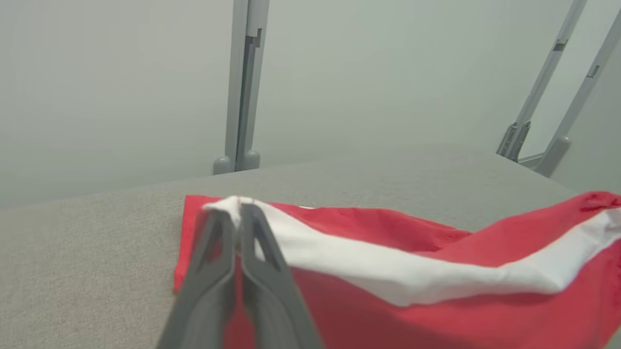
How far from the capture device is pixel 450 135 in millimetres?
1175

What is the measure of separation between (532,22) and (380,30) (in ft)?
1.717

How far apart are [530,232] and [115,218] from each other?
36.0 cm

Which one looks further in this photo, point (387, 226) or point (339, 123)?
point (339, 123)

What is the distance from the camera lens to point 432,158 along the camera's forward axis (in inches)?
25.02

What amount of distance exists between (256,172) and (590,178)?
3.525 ft

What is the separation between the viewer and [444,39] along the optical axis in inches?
37.94

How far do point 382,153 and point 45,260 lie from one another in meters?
0.497

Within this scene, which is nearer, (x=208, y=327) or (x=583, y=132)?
(x=208, y=327)

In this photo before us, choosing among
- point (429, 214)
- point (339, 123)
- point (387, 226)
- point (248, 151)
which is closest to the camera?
point (387, 226)

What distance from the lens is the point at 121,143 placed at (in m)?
0.633

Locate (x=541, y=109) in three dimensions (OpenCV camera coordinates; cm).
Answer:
(71.6, -20.4, 128.0)

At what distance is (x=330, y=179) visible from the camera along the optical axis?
0.507 m

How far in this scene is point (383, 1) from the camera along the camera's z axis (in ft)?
2.668

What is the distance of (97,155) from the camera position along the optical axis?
61.4 centimetres

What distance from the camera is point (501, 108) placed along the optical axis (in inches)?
49.14

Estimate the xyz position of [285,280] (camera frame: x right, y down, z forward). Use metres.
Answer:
(-0.005, 0.023, 0.078)
